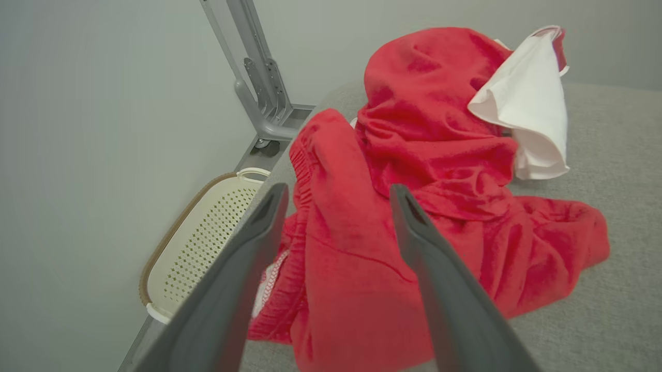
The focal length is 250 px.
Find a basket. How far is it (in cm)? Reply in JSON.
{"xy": [192, 244], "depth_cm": 52.5}
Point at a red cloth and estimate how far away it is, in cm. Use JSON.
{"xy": [343, 309], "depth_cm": 11.1}
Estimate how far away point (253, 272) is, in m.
0.072
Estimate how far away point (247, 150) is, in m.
0.742
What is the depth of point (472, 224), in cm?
14.4
